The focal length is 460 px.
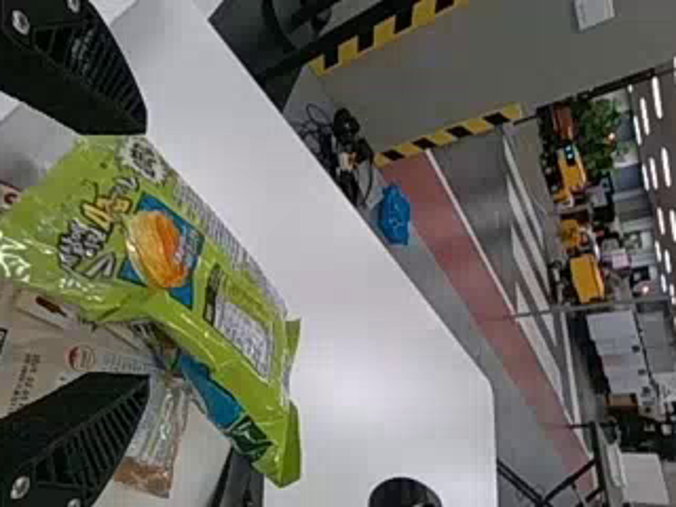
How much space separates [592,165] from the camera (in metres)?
8.944

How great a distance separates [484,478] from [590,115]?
9261 millimetres

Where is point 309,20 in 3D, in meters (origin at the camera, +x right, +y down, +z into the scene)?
(-0.145, -1.167, 2.272)

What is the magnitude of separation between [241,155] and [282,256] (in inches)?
5.02

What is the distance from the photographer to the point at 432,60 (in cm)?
213.0

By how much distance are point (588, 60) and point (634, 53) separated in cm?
16.7

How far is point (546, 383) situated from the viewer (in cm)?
589.8

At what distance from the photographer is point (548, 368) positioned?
6.092 metres

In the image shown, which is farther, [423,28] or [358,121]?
[358,121]

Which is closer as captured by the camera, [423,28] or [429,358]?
[429,358]

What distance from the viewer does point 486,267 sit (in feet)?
14.544

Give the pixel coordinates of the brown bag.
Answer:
(24, 358)

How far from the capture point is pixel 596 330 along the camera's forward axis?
8843 mm

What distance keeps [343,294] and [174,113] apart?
0.337 m

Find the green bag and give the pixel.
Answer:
(167, 248)

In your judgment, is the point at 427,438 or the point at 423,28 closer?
the point at 427,438

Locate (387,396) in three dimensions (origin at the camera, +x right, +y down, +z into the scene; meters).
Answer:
(0.077, 0.224, 0.727)

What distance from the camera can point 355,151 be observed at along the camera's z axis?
235.7 cm

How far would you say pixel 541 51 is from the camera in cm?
200.1
